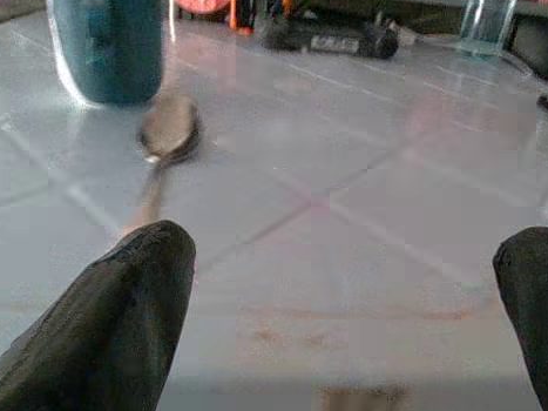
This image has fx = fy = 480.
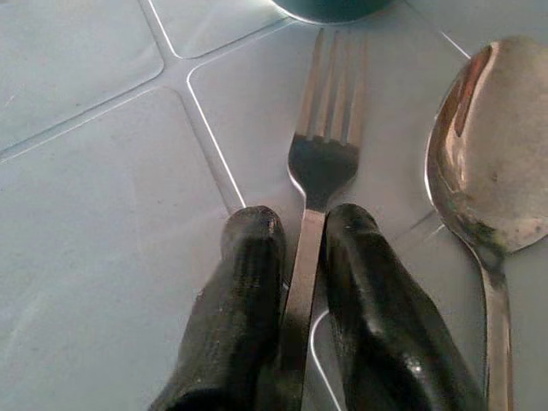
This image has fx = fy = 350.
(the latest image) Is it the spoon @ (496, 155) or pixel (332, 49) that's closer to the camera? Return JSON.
{"result": "spoon @ (496, 155)"}

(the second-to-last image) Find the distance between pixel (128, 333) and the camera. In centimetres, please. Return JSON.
{"result_cm": 7.1}

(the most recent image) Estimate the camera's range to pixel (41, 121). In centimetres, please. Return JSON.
{"result_cm": 12.5}

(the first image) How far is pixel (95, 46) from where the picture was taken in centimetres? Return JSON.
{"result_cm": 34.2}

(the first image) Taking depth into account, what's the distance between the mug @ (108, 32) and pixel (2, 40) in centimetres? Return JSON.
{"result_cm": 30.1}

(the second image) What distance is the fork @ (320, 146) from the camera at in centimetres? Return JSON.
{"result_cm": 11.4}

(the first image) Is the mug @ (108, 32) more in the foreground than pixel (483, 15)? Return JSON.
{"result": true}

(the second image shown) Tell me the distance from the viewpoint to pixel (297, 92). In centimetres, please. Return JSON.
{"result_cm": 12.4}

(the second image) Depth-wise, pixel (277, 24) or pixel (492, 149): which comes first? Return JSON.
{"result": "pixel (492, 149)"}

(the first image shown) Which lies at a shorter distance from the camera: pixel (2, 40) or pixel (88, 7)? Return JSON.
{"result": "pixel (88, 7)"}

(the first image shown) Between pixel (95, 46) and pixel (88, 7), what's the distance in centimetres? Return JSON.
{"result_cm": 2.5}

